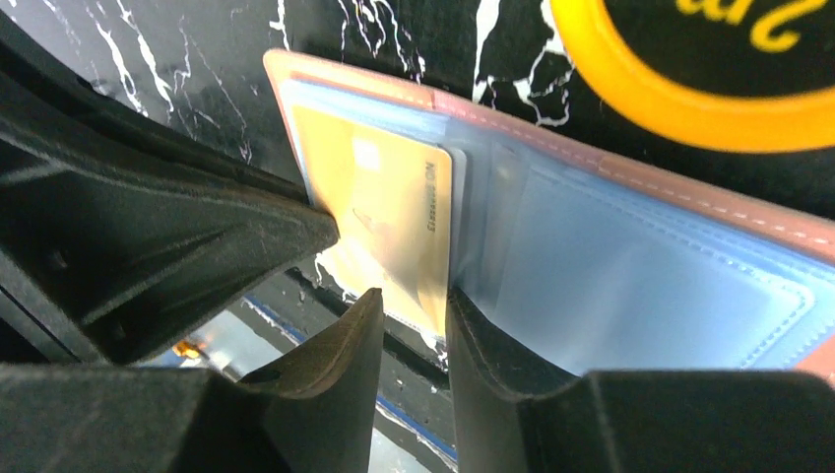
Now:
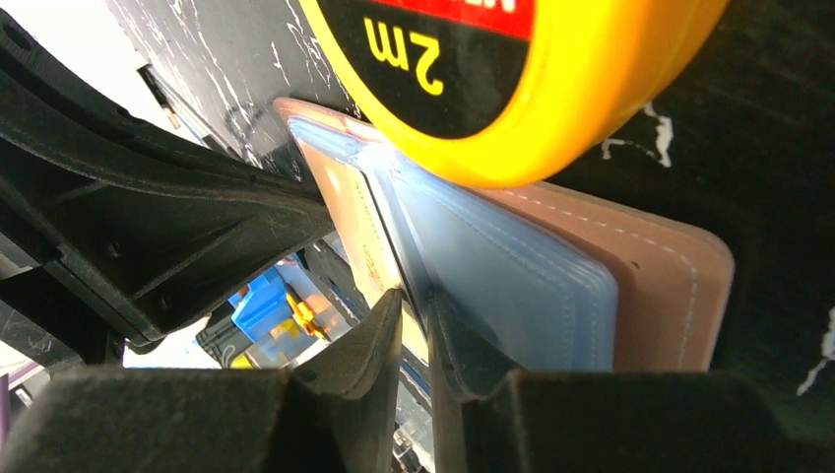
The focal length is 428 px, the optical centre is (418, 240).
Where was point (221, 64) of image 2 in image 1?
[139, 20]
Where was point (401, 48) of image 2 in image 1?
[744, 0]
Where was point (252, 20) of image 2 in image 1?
out of view
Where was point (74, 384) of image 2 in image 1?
on the gripper
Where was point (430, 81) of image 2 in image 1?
[775, 36]
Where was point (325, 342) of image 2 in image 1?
[194, 362]
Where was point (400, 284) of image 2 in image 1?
[428, 274]
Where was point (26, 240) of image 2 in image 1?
out of view
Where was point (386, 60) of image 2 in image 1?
[699, 12]
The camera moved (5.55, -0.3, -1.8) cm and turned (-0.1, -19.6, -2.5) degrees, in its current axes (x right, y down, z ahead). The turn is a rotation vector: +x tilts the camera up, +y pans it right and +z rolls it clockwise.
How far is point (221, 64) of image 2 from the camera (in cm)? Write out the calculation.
Match in image 1: (139, 20)
Lens distortion: small
Corrected for the turn = (139, 20) rotated by (0.1, 19.6, 2.5) degrees = (323, 42)
Disparity in x = 323 - 221 = 102 px
Pixels from centre = 323 - 418 = -95 px
Depth = (focal length · move right - pixels from centre · move ahead) / disparity = (428 · 5.55 - (-95) · (-1.8)) / 102 = (2375.4 - 171) / 102 = 2204.4 / 102 = 21.6 cm
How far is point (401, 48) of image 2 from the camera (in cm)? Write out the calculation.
Match in image 1: (744, 0)
Lens distortion: small
Corrected for the turn = (744, 0) rotated by (0.1, 19.6, 2.5) degrees = (1094, -88)
Disparity in x = 1094 - 401 = 693 px
Pixels from centre = 1094 - 418 = 676 px
Depth = (focal length · move right - pixels from centre · move ahead) / disparity = (428 · 5.55 - 676 · (-1.8)) / 693 = (2375.4 - (-1216.8)) / 693 = 3592.2 / 693 = 5.2 cm
